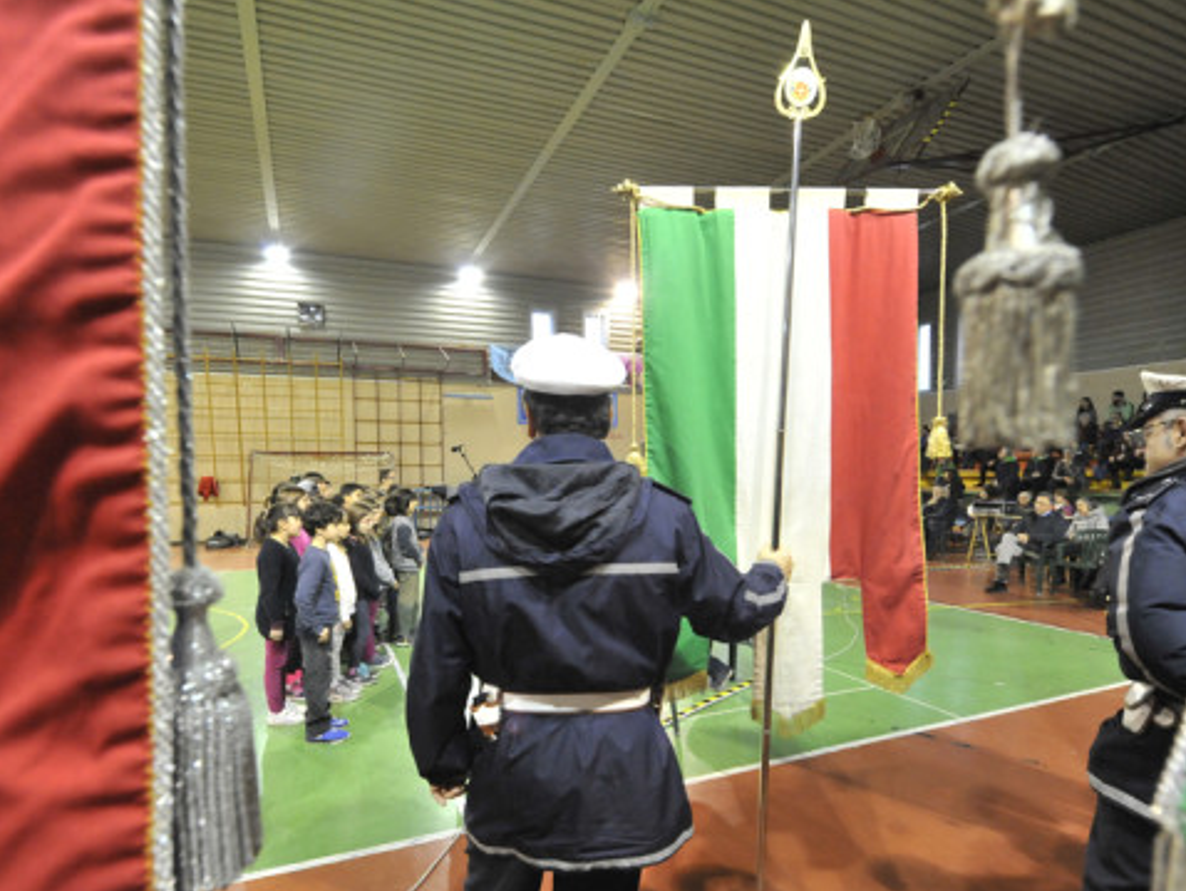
Input: How long would the white peaked cap at pixel [566, 366] be if I held it up to a ruler (feet)? Answer in JSON.
Output: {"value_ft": 0.8}
Input: which one closer to camera, the white peaked cap at pixel [566, 366] or the flagpole at pixel [797, 110]? Answer in JSON.
Output: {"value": "white peaked cap"}
